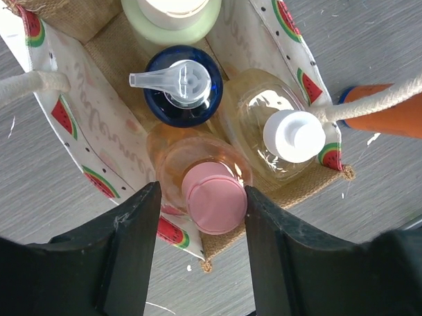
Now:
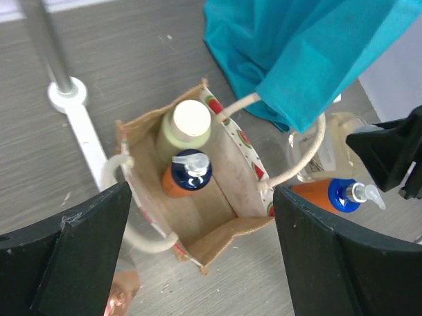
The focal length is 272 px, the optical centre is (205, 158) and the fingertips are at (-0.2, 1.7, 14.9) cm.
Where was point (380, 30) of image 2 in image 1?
out of view
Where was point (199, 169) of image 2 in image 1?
[190, 98]
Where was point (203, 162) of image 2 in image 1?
[196, 83]
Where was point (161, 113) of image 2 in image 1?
out of view
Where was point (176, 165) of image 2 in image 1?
[148, 91]
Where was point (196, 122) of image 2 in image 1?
out of view
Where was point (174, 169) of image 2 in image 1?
[149, 96]
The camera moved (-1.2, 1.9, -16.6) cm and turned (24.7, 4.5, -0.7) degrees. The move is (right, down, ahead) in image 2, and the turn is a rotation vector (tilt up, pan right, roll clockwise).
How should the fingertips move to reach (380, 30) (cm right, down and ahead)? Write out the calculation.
Same point in image 1: out of view, so can't triangulate
Depth by eye ≈ 21.1 cm
Right of the camera ≈ 13.8 cm
Down from the camera ≈ -10.0 cm
From the fingertips = (right, down, depth) - fingertips = (13.8, -10.0, 21.1) - (-0.2, 1.7, 14.9) = (14.0, -11.7, 6.2) cm
Would the fingertips close on that exact spot? no
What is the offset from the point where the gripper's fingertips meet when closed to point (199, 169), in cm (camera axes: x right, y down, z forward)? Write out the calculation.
Same point in image 1: (190, 98)
Lens distortion: small
With the camera's turn undone = (190, 98) rotated by (-24.7, -4.5, 0.7) degrees = (168, 217)
Shift in y = 217 - 169 = 48 px
Pixels from centre = 217 - 158 = 59 px
Depth = (focal length × move down - pixels from centre × move ahead) / shift = (272 × 1.9 - 59 × (-16.6)) / 48 = (516.8 - (-979.4)) / 48 = 1496.2 / 48 = 31.2 cm
Right of the camera = (x - centre x) × depth / focal length = (199 - 205) × 31.2 / 272 = -0.7 cm
Down from the camera = (y - centre y) × depth / focal length = (169 - 158) × 31.2 / 272 = 1.3 cm
From the fingertips = (right, down, depth) - fingertips = (-0.7, 1.3, 31.2) - (-0.2, 1.7, 14.9) = (-0.5, -0.4, 16.3) cm
Would the fingertips close on that exact spot? no
